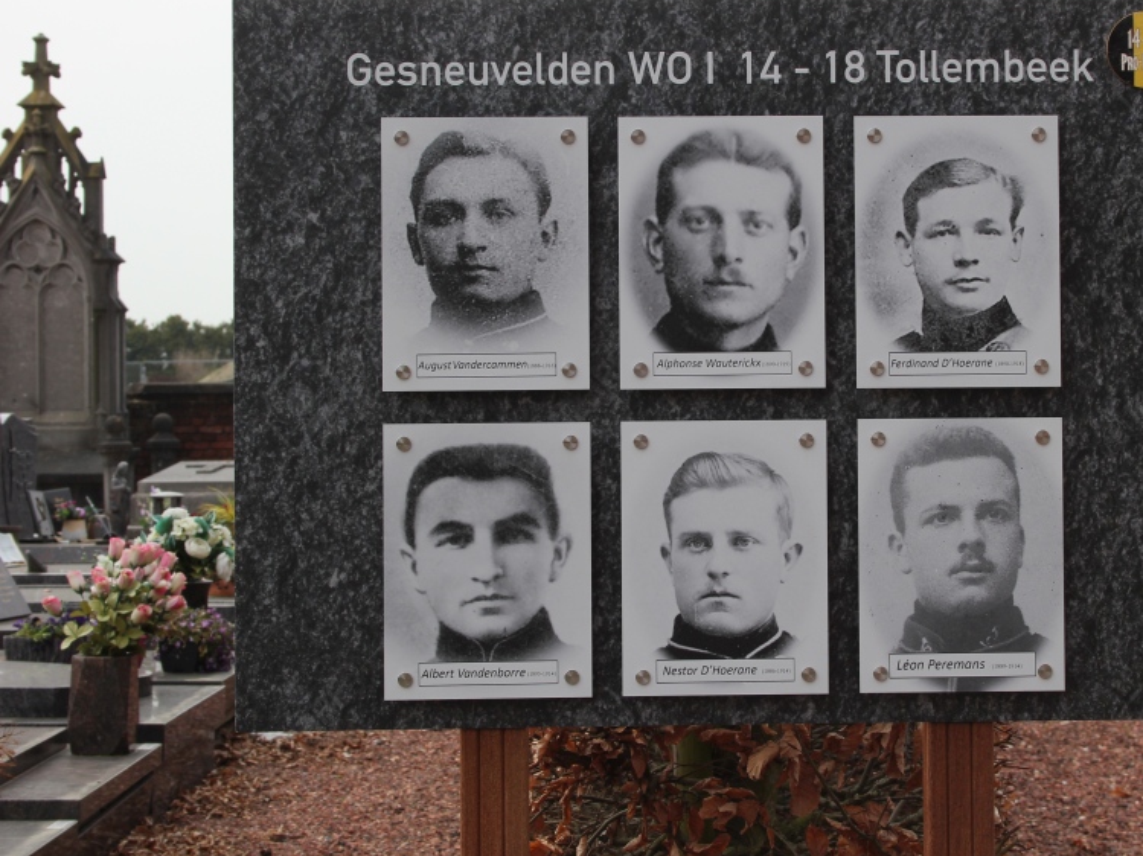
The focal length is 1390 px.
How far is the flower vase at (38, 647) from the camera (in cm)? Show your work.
Edges: (4, 649), (72, 651)
Physical span: about 31.6 cm
Span in pixels = sqrt((72 - 4)^2 + (651 - 649)^2) = 68 px
Distance = focal length * physical span / span in pixels = 1390 * 31.6 / 68 = 645.9 cm
